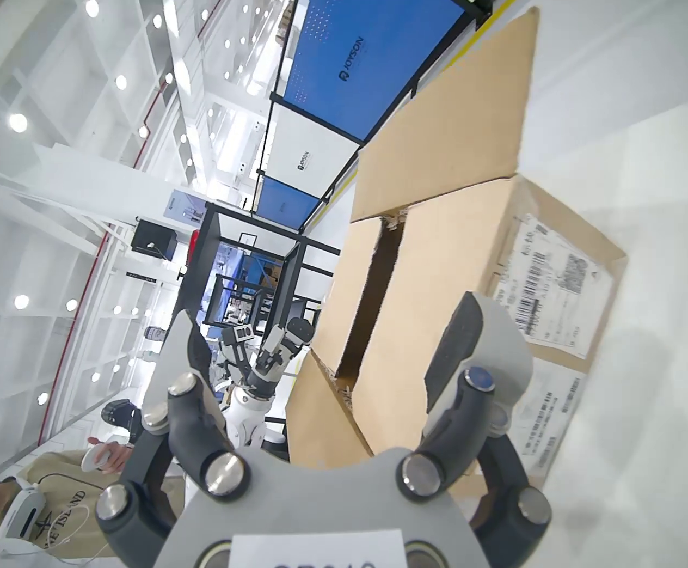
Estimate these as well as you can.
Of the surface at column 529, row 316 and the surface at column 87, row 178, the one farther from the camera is the surface at column 87, row 178.
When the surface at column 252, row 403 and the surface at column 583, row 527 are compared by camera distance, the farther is the surface at column 252, row 403.
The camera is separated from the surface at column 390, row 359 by 9 inches.
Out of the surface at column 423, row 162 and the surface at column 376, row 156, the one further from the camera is the surface at column 376, row 156.
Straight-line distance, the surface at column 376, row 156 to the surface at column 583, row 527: 18 inches.
